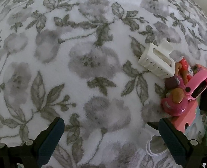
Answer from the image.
Which one is more in the foreground, the white clip at pixel column 157, row 60 or the point at column 119, row 28? Tell me briefly. It's the white clip at pixel column 157, row 60.
If I'm looking through this camera, how far away is the point at column 140, row 107? Tell me briefly. Looks like 156 millimetres.
Estimate depth: the point at column 54, row 32. Tell me briefly. About 164 millimetres.
Give the depth of the point at column 123, row 115 relative to the camera. Tell me briefly. Somewhere near 152 millimetres.
From where this photo was taken, how far away is the point at column 104, row 39? Tell me briefly. 170 millimetres or so.
Need depth of the point at column 45, row 38 from the camera. Tell me briefly. 161 millimetres from the camera.
